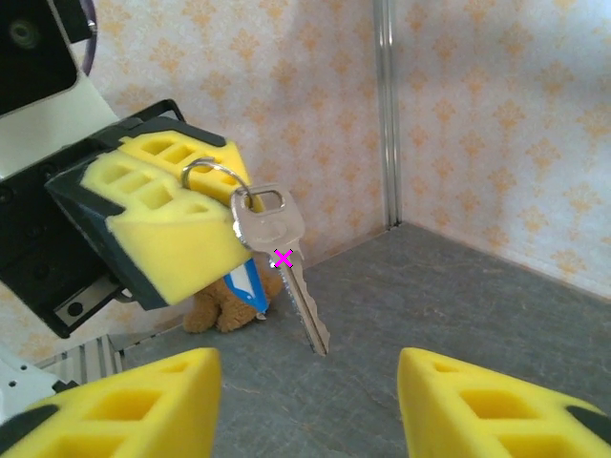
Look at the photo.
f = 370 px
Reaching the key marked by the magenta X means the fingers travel 0.8 cm left, 1.8 cm up and 2.3 cm forward.
